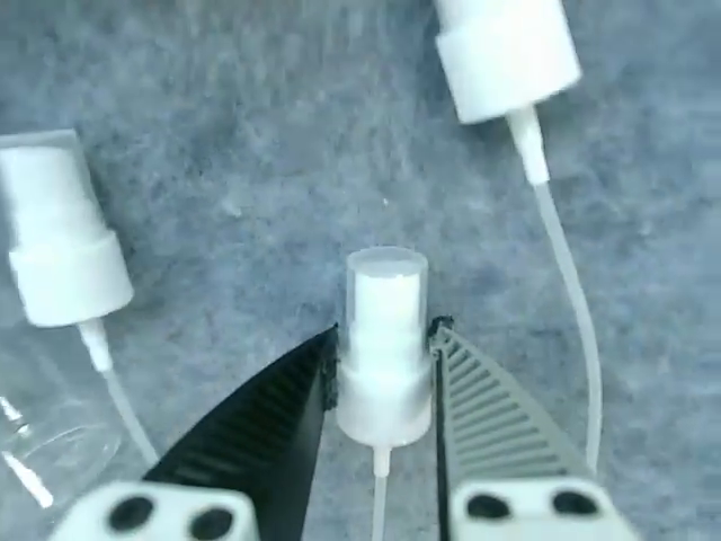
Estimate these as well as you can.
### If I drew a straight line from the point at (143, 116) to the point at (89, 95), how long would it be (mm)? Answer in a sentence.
The distance is about 12 mm.

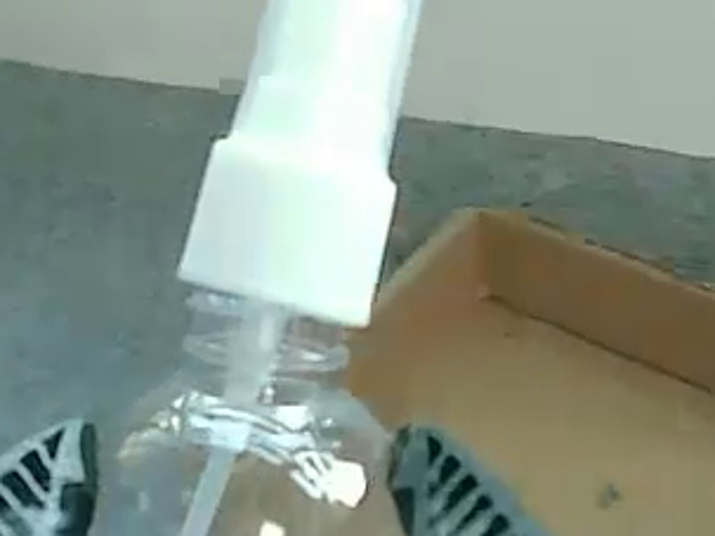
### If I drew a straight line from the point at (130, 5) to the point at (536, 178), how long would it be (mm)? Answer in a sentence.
The distance is about 209 mm.

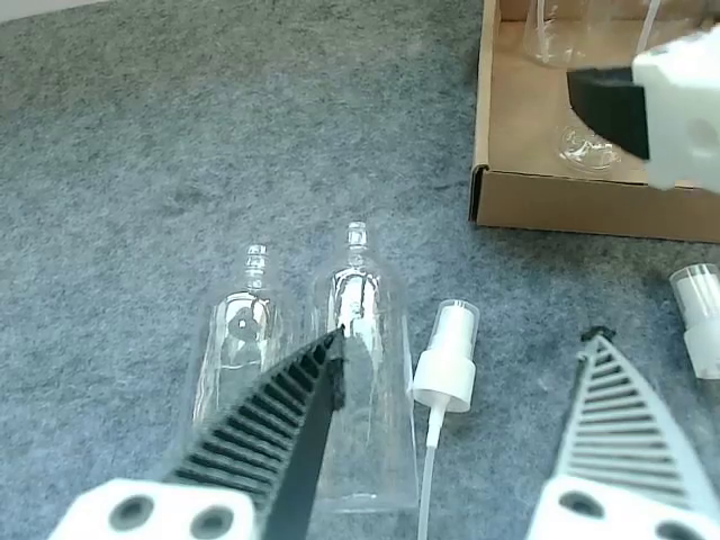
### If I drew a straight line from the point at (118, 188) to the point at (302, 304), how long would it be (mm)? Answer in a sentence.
The distance is about 131 mm.

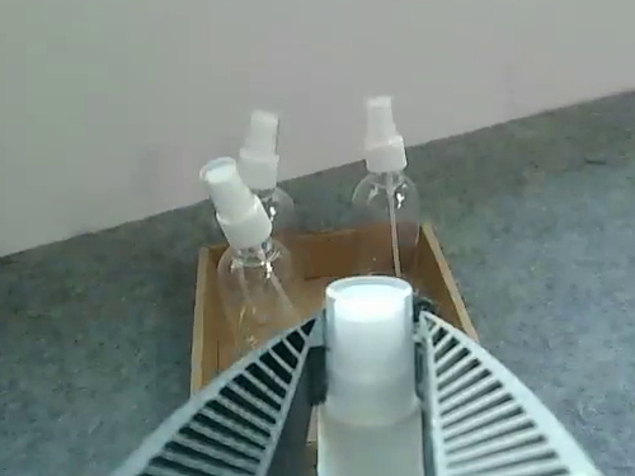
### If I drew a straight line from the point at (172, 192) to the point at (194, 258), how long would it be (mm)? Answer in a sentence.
The distance is about 69 mm.

